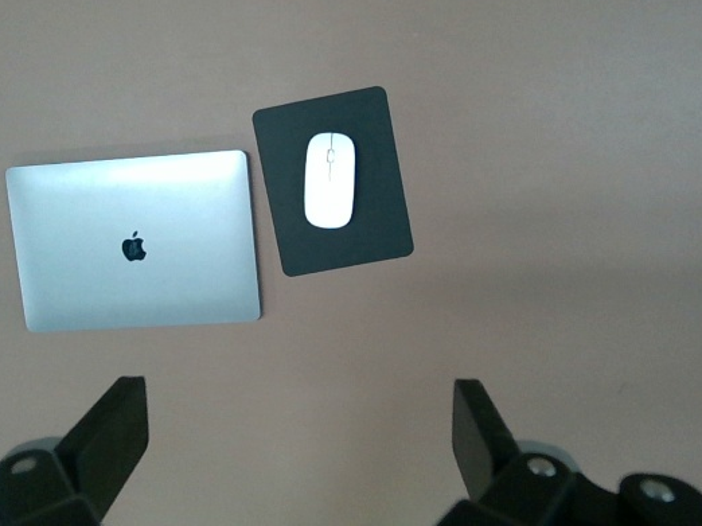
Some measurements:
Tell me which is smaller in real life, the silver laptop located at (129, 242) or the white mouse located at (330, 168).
The white mouse
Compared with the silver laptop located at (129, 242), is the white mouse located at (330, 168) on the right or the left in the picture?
Right
